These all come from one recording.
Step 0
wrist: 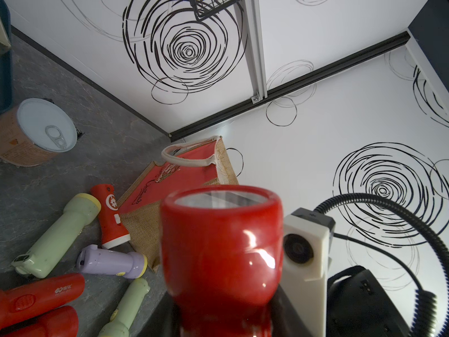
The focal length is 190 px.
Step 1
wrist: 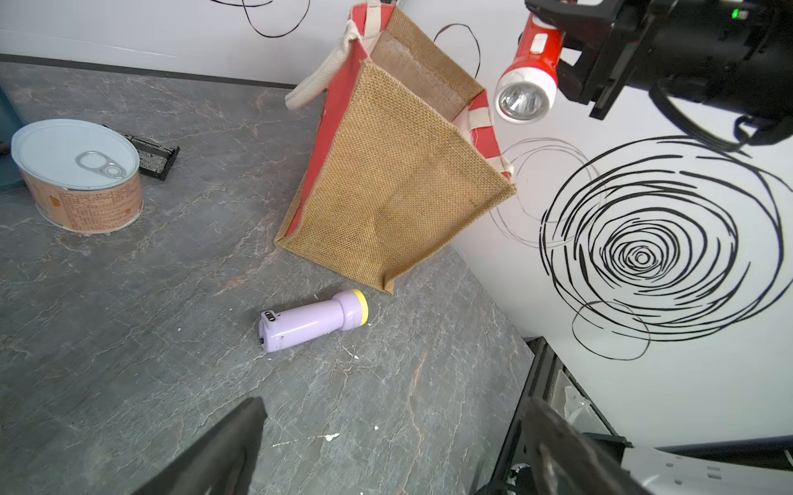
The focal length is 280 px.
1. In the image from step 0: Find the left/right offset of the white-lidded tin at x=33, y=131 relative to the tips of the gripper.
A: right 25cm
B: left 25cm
B: left 25cm
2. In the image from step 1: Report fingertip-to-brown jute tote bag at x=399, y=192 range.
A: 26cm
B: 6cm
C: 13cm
A: 26cm
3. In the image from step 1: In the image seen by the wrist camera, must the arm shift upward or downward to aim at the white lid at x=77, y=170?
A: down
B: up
B: up
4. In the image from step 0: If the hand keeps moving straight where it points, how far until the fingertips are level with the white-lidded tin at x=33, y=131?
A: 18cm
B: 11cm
A: 18cm
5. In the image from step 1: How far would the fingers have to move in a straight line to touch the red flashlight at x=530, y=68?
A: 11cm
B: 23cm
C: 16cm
B: 23cm
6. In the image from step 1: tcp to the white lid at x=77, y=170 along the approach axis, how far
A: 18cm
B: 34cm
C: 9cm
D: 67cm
A: 18cm
